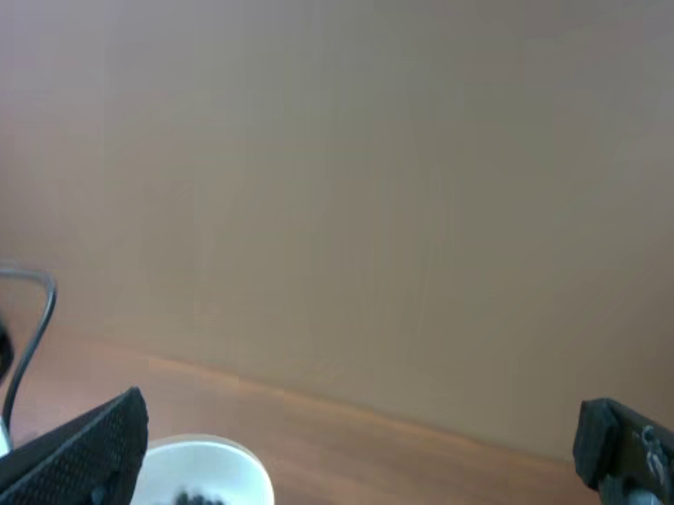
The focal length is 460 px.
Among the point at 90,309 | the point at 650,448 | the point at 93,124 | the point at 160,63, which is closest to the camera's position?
the point at 650,448

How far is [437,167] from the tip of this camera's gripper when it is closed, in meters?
0.507

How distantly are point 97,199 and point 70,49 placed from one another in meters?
0.227

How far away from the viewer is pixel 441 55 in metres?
0.527

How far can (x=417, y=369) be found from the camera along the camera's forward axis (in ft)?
2.146

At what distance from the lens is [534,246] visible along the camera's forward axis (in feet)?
1.809

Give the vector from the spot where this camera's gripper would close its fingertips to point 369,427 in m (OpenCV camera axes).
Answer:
(0.043, 0.222, 0.571)

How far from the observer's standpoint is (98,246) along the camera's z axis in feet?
2.600

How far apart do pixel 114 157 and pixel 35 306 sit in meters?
0.363

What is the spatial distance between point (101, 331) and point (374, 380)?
50.5cm

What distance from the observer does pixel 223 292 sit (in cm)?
73.4

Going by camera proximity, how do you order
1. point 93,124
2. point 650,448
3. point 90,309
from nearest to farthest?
point 650,448
point 93,124
point 90,309

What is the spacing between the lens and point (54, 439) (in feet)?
0.238

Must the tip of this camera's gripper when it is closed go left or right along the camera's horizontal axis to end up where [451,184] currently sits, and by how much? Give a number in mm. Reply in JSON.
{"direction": "right", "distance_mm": 139}

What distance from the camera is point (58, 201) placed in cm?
79.5

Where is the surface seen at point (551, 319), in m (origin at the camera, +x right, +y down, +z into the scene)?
(0.277, 0.086, 0.568)

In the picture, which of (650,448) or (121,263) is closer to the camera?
(650,448)

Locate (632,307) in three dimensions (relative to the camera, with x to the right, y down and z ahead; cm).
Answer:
(36.2, 6.8, 53.0)

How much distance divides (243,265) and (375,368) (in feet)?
0.829

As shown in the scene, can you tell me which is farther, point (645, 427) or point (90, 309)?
point (90, 309)

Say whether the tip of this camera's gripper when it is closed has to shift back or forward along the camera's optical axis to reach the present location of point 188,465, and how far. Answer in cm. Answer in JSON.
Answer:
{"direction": "forward", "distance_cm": 38.5}

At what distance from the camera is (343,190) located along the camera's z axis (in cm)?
62.0

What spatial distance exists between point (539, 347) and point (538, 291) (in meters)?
0.079

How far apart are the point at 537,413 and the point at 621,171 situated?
1.110 ft

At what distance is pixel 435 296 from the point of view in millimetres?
615

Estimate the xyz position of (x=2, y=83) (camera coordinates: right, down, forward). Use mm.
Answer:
(-537, -273, 765)

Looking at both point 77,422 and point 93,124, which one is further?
point 93,124
